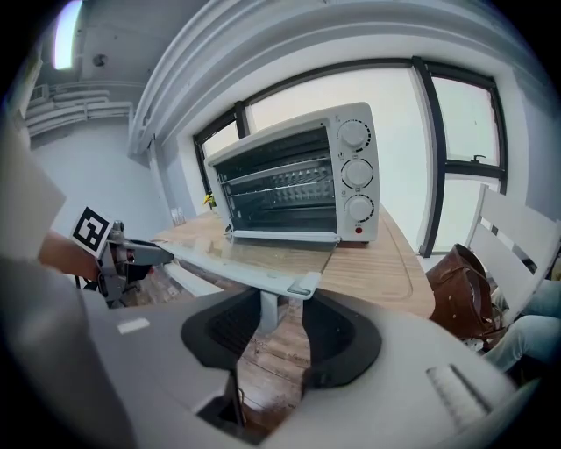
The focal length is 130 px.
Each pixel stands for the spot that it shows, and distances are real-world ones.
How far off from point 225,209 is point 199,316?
1.211 ft

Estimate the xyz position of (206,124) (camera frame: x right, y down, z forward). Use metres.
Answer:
(-0.960, -1.237, 1.312)

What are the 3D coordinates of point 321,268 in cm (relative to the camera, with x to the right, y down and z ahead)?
(7.2, 8.7, 23.1)

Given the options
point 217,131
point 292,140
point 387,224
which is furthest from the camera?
point 217,131

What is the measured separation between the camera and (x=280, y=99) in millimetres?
967

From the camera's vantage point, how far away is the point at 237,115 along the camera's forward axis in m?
1.113

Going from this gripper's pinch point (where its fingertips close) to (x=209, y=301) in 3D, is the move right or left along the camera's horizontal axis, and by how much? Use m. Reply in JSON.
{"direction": "left", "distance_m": 0.040}

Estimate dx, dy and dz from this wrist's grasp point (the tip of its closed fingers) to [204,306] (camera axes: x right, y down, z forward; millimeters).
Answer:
(-40, -2, -42)

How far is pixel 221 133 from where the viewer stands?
53.05 inches

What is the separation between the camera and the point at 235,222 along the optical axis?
411 millimetres

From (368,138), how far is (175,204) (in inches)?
101.78

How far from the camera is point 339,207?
0.238m

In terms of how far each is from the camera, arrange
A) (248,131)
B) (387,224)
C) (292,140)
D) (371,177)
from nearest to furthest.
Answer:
(371,177), (292,140), (387,224), (248,131)

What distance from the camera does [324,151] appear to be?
24.2cm

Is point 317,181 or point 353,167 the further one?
point 317,181

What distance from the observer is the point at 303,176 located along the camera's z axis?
0.270 m

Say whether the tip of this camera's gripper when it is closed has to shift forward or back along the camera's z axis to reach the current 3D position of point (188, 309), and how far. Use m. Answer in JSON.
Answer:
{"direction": "back", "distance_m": 0.048}

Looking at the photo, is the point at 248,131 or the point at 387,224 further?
the point at 248,131

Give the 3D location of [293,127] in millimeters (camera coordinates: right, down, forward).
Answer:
(20, -173, 212)

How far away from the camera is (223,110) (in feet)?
3.707

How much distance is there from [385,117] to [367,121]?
3.434ft

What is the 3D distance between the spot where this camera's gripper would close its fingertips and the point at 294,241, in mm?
235

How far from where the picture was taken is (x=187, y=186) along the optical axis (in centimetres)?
153.2

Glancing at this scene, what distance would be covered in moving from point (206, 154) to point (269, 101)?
1.122 meters

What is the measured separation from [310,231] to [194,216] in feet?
6.334

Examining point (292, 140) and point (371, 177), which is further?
point (292, 140)

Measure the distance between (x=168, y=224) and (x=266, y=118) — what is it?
221.8cm
